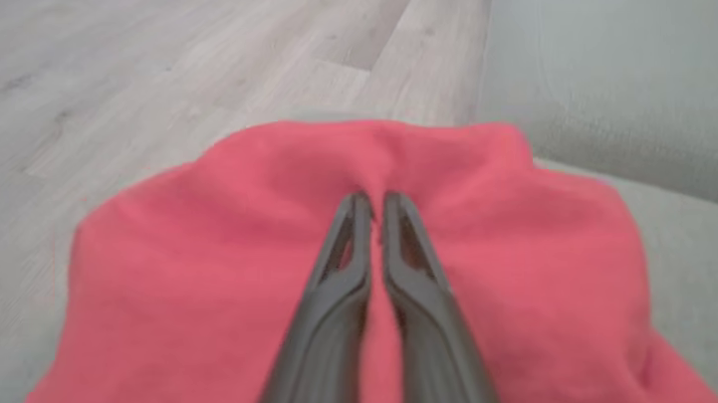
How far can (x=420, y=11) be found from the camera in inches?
60.49

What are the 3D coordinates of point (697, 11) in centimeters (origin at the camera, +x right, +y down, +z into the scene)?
(50.5, -28.3, 67.9)

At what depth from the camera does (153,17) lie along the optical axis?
127.1 centimetres

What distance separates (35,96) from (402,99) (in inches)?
29.95

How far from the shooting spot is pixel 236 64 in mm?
1140

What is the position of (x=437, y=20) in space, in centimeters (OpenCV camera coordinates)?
(25.1, -57.6, 150.1)

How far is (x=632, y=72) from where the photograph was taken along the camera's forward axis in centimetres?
52.3

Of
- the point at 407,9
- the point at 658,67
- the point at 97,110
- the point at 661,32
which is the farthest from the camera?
the point at 407,9

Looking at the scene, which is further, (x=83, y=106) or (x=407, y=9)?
(x=407, y=9)

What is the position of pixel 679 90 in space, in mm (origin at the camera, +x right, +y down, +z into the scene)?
(347, -120, 502)

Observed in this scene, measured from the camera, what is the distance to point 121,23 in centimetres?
122.3

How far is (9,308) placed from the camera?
2.048 feet

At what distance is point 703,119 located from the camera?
18.78 inches

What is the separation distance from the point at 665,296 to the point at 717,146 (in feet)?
0.98

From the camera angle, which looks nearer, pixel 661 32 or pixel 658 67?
pixel 658 67

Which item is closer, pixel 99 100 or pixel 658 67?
pixel 658 67

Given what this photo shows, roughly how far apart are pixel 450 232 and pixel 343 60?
1.16m

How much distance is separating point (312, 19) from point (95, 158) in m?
0.77

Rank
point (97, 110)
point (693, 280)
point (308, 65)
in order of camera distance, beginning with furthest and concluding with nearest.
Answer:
point (308, 65) > point (97, 110) > point (693, 280)

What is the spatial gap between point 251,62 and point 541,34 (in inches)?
28.49

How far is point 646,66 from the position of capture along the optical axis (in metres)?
0.53

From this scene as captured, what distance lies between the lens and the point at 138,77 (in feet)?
3.45

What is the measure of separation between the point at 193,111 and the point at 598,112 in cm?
76.1
